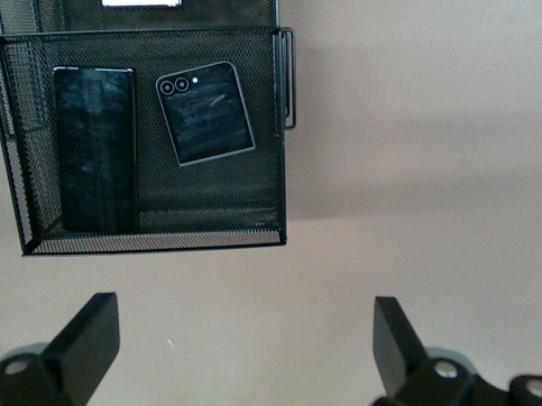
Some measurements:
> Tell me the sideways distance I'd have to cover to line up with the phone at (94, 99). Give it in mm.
From here, 150mm to the left.
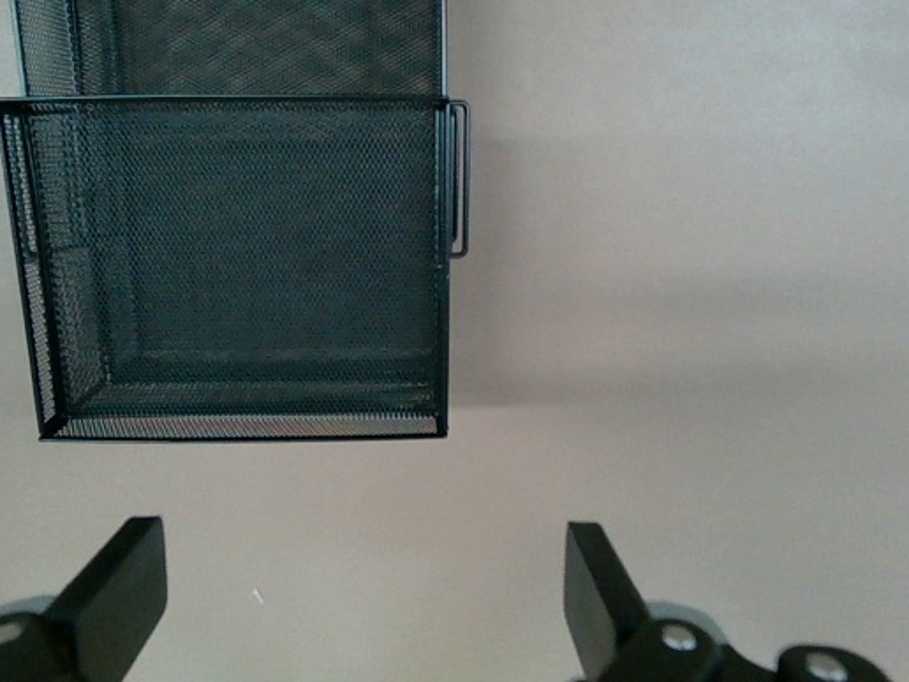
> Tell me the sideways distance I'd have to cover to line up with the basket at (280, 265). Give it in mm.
From here, 91mm to the left.
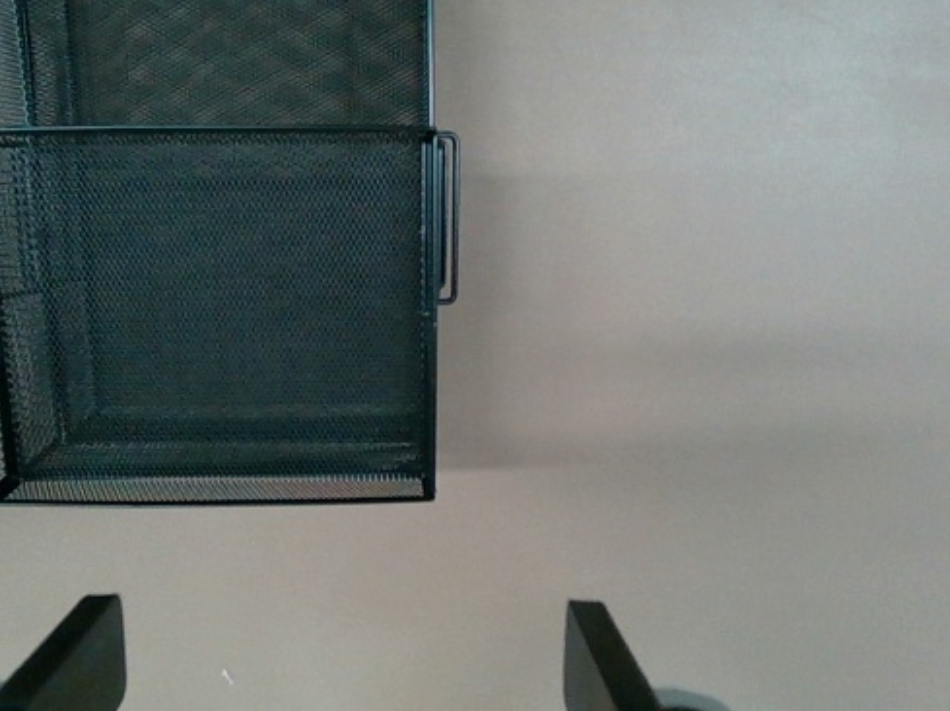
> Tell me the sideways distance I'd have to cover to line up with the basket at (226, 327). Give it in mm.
From here, 110mm to the left.
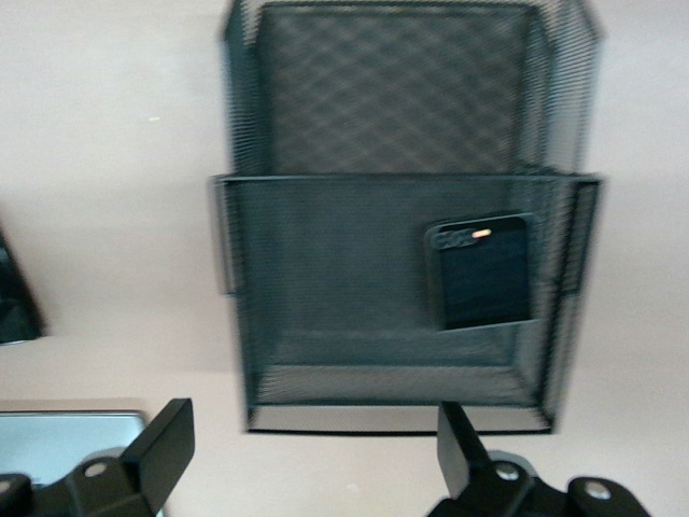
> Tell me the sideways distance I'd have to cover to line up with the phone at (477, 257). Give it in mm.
From here, 103mm to the right.
